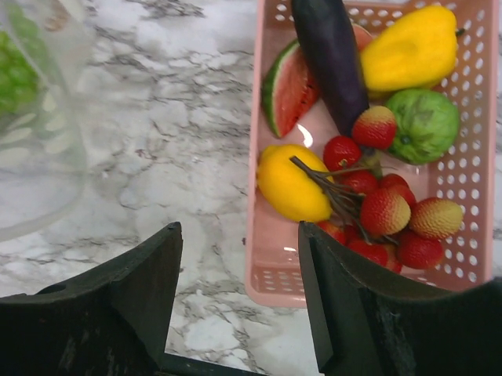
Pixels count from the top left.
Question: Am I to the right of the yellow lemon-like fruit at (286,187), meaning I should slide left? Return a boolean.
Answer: False

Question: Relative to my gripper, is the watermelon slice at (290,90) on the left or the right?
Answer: right

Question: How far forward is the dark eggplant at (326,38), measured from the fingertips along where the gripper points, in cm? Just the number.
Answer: 18.8

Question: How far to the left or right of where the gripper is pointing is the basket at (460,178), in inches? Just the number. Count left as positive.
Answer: -8.1

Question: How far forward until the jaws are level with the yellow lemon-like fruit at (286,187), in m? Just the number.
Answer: 0.100

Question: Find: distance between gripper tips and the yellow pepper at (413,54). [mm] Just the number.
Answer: 252

